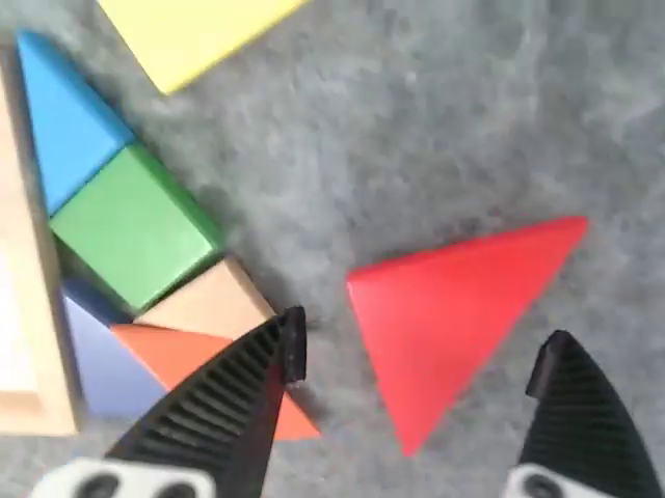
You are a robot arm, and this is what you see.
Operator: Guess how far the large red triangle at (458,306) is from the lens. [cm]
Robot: 14.0cm
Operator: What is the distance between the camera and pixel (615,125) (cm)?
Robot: 12.5cm
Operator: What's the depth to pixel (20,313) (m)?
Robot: 0.143m
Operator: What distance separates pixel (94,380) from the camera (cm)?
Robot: 15.0cm
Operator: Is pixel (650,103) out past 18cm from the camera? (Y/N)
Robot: N
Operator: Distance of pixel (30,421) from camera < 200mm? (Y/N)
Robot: Y
